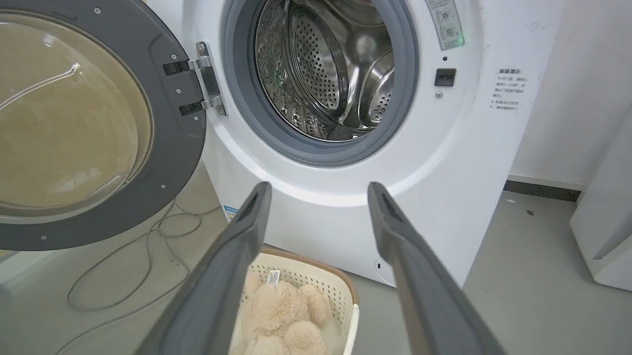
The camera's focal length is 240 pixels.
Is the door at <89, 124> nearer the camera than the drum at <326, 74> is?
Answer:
Yes.
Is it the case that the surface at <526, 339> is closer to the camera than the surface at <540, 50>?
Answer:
No.
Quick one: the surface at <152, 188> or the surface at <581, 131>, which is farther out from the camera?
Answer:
The surface at <581, 131>.
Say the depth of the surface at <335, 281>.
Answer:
463 millimeters.
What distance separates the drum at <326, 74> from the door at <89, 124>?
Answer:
597 millimeters.
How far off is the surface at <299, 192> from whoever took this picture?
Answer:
524 millimeters.
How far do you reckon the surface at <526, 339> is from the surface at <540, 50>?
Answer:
538 millimeters.
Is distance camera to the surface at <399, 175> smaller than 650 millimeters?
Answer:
Yes.
